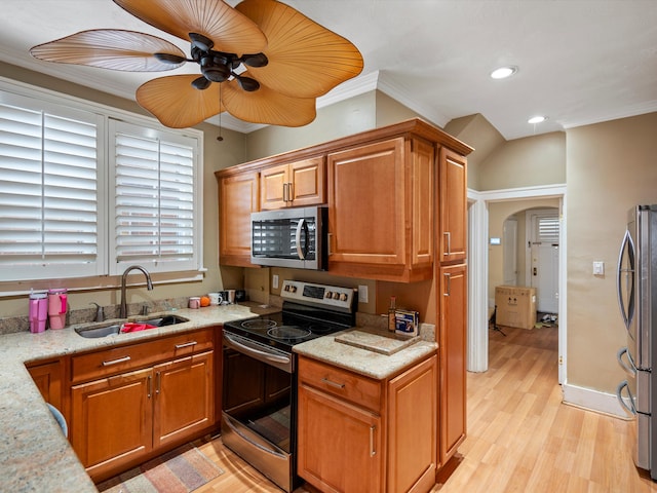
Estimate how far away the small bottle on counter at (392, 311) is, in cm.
227.3
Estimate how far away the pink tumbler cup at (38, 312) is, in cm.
225.4
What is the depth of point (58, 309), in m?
2.35
